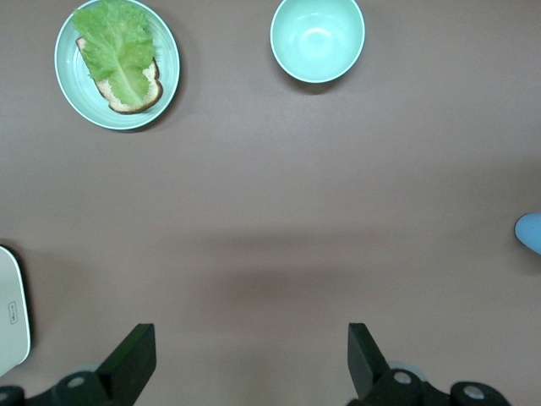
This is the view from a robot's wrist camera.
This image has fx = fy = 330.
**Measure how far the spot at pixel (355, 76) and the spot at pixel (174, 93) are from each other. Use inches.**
11.7 in.

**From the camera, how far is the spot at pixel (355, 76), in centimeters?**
52.4 cm.

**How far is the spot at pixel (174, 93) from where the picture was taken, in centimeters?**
53.9 cm.

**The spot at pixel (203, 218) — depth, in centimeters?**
56.9 cm.

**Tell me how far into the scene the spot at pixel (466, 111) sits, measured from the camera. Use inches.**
20.7 in.

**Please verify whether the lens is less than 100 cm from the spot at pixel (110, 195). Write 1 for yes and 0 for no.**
1

